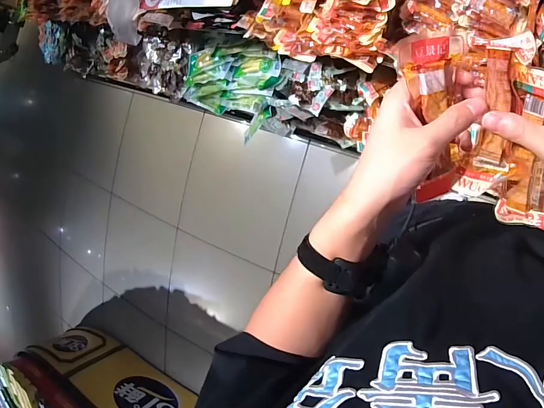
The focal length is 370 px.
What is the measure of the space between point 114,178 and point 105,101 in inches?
17.90

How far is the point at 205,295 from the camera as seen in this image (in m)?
1.859

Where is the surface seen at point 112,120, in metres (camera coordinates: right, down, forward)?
(-0.991, -0.463, 2.027)

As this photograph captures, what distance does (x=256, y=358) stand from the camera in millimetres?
329

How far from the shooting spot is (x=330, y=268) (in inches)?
12.10

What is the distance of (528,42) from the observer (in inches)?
8.30

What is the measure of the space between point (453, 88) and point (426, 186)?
94 mm

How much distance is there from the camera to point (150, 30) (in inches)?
42.66

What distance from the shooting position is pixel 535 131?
21.5cm

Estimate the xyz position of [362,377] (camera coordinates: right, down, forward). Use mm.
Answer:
(53, 117, 224)

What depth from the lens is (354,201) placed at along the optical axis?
0.925ft

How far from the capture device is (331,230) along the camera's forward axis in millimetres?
300

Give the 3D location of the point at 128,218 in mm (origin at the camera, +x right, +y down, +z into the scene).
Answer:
(-843, 79, 2021)

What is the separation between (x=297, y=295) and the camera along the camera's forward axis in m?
0.326
